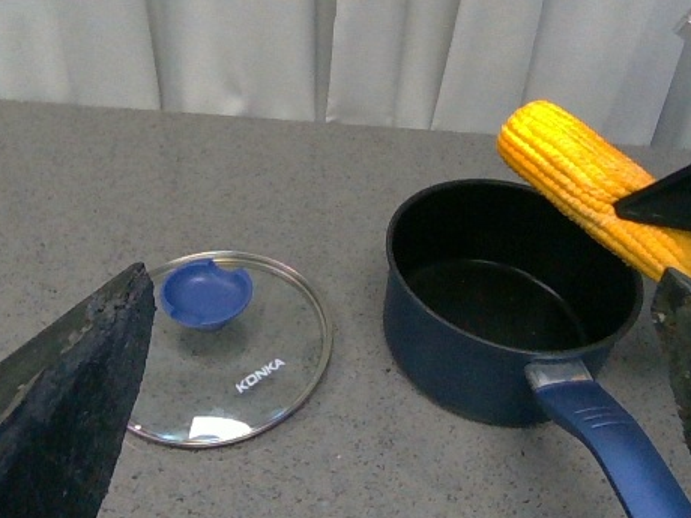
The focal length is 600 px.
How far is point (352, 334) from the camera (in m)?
0.448
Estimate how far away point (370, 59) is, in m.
0.659
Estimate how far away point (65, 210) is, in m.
0.548
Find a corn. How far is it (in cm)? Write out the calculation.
Location: (565, 159)
Endpoints: (588, 232), (641, 168)
Apparent span = sqrt((641 - 588)^2 + (232 - 168)^2) = 83 px
Real span ≈ 4.9 cm
Depth = focal length * real span / apparent span = 600 * 4.9 / 83 = 35.4 cm
